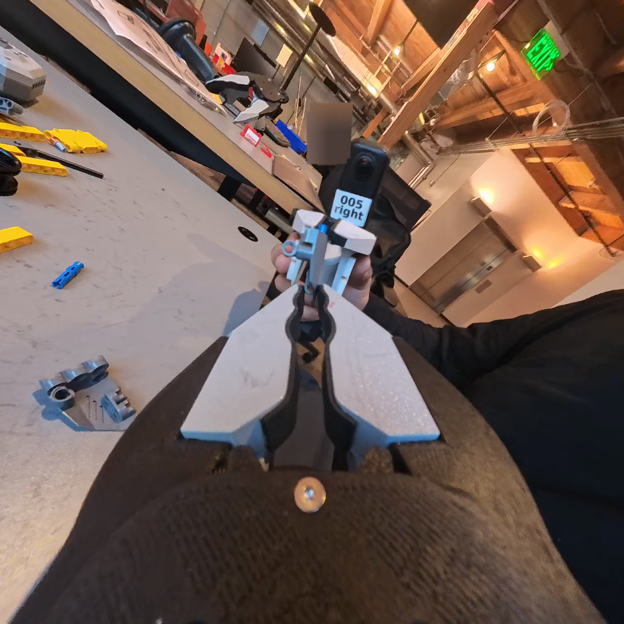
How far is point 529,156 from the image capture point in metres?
4.270

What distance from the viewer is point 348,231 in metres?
0.166

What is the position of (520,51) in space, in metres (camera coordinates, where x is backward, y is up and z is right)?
(-2.856, 2.838, 2.271)

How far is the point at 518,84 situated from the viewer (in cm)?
359.9

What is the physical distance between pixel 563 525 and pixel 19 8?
835 mm

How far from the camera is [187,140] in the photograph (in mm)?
437

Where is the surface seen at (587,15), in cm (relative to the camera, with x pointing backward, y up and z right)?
(-258.4, 292.4, 271.6)

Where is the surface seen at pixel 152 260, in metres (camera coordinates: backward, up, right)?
(-0.224, 0.044, -0.137)

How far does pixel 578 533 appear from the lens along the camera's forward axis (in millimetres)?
161

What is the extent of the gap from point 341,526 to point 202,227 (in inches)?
13.54

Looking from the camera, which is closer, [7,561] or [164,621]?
[164,621]

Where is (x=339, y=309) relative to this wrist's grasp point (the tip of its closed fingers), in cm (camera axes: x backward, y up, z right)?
(4.3, -1.4, 1.2)

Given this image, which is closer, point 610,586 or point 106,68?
point 610,586

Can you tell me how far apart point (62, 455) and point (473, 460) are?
149 mm

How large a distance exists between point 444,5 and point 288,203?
154.91 inches

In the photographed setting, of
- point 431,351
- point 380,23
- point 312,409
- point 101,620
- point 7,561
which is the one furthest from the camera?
point 380,23

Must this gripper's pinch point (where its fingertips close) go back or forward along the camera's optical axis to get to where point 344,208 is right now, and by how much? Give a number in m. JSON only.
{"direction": "forward", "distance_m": 0.135}

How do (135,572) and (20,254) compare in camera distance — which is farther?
(20,254)

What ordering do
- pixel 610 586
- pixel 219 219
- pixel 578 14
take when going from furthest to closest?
pixel 578 14
pixel 219 219
pixel 610 586

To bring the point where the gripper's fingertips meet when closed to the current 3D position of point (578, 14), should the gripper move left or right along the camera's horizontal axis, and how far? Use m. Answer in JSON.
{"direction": "right", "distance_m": 2.626}

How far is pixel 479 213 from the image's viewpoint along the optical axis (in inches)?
188.60

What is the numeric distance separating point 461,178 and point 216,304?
5803mm

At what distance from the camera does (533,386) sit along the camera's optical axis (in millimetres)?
243

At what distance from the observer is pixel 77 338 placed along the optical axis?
0.468 feet

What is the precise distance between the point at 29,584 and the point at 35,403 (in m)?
0.063

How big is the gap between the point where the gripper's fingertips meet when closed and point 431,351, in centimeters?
31.7

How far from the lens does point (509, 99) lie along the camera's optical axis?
3.691m
